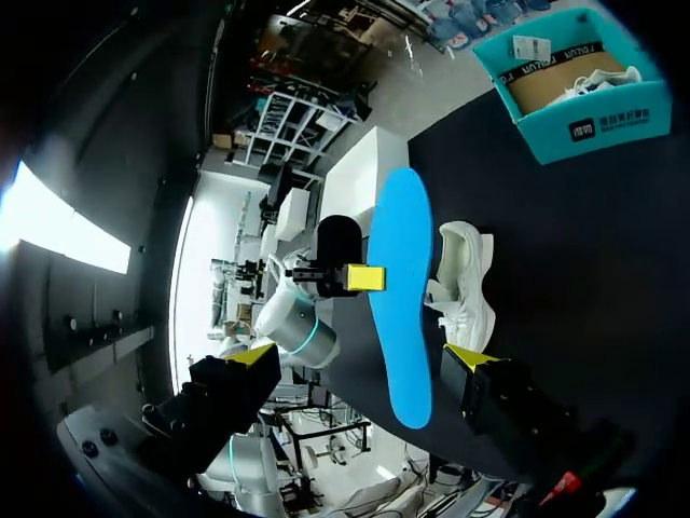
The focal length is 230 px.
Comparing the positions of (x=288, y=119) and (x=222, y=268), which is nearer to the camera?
(x=222, y=268)

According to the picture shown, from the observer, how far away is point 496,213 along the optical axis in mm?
425

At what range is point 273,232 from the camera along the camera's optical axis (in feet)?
7.859

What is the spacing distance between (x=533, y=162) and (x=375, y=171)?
415mm

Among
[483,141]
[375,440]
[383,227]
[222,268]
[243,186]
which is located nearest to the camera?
[383,227]

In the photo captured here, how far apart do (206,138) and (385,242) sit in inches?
222.41

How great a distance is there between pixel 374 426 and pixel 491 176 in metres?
2.129

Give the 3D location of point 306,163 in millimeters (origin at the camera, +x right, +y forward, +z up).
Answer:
(-1194, 4502, 2233)

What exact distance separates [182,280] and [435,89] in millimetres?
5183

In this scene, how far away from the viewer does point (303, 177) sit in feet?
13.402

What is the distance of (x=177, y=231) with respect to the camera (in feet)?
11.540

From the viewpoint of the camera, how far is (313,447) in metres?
2.635

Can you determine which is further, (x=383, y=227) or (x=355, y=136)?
(x=355, y=136)

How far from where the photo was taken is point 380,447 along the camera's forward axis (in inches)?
62.67

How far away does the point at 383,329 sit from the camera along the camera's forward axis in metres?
0.216

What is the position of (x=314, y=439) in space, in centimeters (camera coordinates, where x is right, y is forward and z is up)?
(-71.2, 263.3, -263.0)

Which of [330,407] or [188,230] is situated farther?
[188,230]

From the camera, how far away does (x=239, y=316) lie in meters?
3.963

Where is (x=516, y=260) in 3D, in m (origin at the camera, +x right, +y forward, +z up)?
(0.309, 0.375, 0.010)

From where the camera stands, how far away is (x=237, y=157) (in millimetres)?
4150

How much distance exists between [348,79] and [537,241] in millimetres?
5357

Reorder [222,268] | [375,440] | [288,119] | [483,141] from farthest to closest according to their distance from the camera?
[288,119]
[375,440]
[222,268]
[483,141]

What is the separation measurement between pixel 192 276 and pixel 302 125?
3.595 meters
